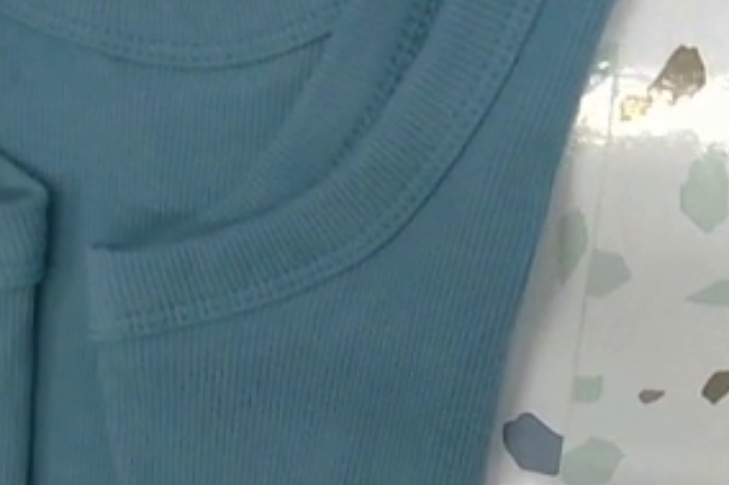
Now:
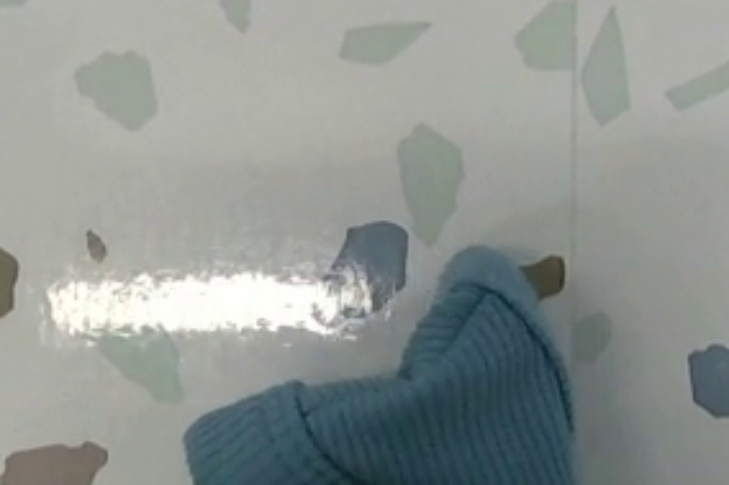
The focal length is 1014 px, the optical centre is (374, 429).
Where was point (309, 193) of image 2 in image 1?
out of view
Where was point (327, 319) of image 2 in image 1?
out of view
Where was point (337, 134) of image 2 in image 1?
out of view
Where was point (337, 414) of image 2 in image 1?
out of view
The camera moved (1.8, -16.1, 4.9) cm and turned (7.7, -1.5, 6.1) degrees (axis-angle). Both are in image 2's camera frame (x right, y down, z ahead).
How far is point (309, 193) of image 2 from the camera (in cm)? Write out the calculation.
Same point in image 1: out of view, so can't triangulate
Depth by eye ≈ 15.6 cm
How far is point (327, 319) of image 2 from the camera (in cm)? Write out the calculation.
Same point in image 1: out of view, so can't triangulate
Depth by eye ≈ 15.8 cm
